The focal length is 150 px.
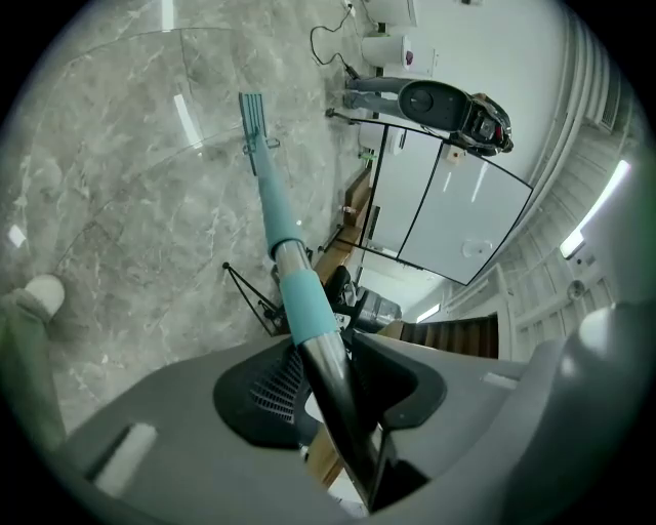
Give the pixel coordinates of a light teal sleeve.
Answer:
[305, 296]

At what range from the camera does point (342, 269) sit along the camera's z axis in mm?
1002

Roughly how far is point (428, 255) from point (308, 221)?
122.8 centimetres

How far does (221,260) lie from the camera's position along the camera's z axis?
60.0 cm

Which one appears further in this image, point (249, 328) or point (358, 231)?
point (358, 231)

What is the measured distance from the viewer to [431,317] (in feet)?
11.21

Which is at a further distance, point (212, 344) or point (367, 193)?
point (367, 193)

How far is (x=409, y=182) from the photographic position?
201.0 centimetres

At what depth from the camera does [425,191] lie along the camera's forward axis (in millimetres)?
1072

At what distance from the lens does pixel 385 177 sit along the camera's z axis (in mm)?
2135

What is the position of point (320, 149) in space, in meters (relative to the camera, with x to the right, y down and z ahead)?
(-0.052, -0.792, 0.965)

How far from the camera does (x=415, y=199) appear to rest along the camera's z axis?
214.3cm

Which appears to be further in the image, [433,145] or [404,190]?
[404,190]

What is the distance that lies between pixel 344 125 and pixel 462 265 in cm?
174.3

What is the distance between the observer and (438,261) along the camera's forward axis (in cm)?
139.6

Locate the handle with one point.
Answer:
(264, 196)

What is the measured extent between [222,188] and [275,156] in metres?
0.32

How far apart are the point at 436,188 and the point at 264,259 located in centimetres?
135.9

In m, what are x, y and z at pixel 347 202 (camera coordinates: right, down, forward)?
(0.254, -0.725, 1.866)
